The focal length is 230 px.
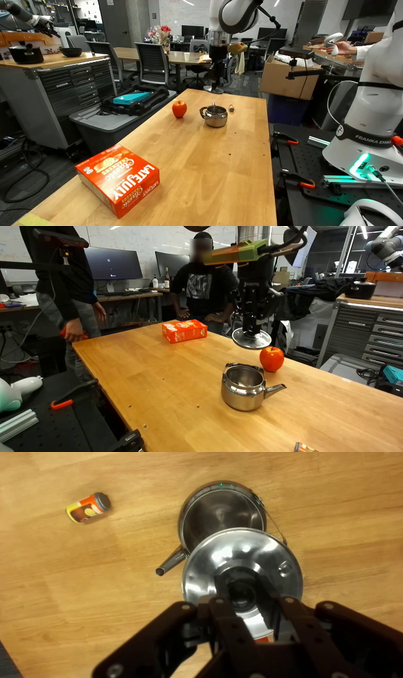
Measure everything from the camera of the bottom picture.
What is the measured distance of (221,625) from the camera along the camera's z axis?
9.7 cm

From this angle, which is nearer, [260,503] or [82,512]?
[260,503]

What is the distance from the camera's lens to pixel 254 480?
324 mm

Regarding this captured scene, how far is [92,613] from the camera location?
0.424m

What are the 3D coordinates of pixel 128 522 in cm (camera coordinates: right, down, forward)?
(-11.3, -6.8, 35.6)

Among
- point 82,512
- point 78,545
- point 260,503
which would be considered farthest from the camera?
point 78,545

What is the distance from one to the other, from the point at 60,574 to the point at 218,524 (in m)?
0.285

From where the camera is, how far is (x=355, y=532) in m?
0.345

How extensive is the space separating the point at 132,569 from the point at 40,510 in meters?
0.164

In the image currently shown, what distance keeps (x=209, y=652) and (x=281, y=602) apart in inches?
13.94

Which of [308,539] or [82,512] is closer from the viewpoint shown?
[82,512]

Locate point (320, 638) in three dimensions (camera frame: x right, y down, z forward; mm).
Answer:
(46, 28, 89)

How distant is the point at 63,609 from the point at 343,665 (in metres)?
0.464

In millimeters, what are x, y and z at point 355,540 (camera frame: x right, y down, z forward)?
(232, -38, 350)

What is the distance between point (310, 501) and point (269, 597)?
9.66 inches

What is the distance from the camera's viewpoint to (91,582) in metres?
0.400

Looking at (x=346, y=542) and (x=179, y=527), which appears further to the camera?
(x=346, y=542)

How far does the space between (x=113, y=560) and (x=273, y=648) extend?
0.341m

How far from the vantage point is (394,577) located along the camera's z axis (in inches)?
14.50

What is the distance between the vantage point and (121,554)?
378 mm

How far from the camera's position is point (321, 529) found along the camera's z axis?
0.346 meters

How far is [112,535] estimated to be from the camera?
0.366 meters

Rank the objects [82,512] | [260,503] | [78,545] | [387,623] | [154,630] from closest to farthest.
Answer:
[154,630] < [260,503] < [82,512] < [78,545] < [387,623]
